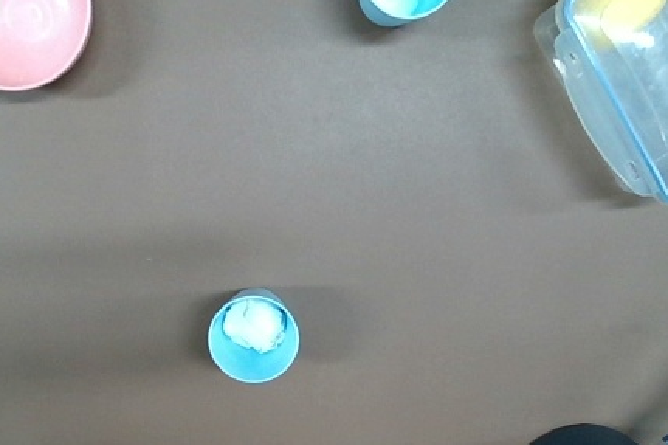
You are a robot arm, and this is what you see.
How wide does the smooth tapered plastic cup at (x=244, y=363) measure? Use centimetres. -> approx. 8.2 cm
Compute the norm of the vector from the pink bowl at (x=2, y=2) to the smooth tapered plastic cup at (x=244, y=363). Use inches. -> approx. 14.6 in
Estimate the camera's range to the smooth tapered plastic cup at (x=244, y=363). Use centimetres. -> approx. 55.3 cm
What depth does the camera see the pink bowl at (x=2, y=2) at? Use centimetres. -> approx. 50.1 cm
